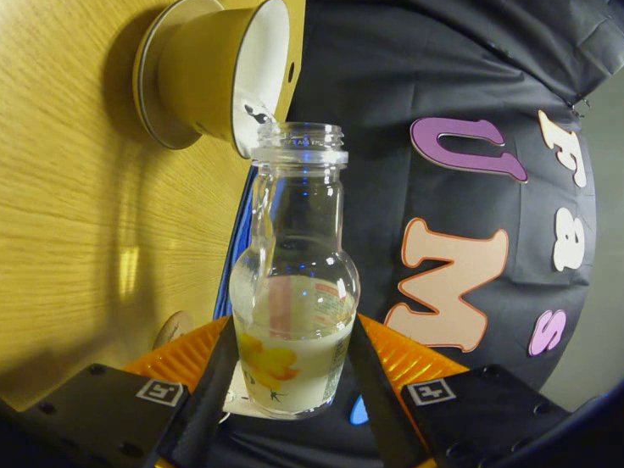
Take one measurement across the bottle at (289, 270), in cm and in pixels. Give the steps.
Real span ~ 4.8 cm
Opposite edges: (232, 270), (356, 270)
Apparent span = 356 - 232 = 124 px
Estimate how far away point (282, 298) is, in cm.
8.9
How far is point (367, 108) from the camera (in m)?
0.626
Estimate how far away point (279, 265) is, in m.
0.091
